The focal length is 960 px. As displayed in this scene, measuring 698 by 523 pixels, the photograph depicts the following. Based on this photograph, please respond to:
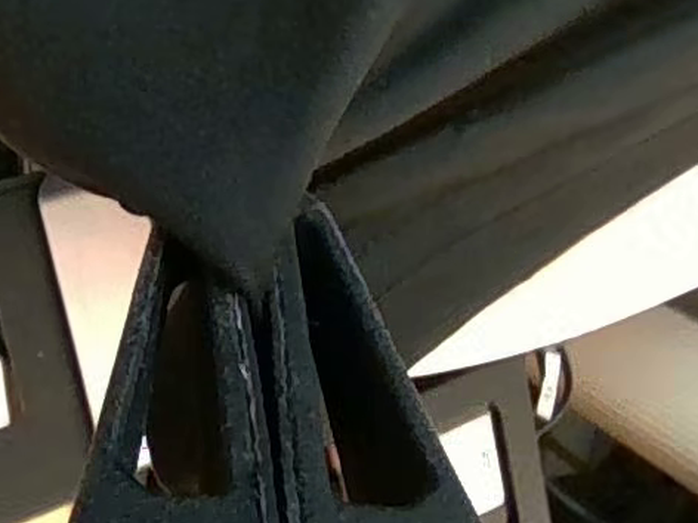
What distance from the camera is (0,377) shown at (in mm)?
412

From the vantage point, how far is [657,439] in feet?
4.23

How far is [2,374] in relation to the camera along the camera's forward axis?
16.21 inches

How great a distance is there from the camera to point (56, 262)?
410mm

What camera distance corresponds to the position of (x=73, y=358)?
0.43 meters

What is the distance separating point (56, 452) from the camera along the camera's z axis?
0.43 metres

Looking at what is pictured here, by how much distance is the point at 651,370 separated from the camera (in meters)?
1.35

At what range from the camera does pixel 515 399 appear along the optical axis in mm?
563
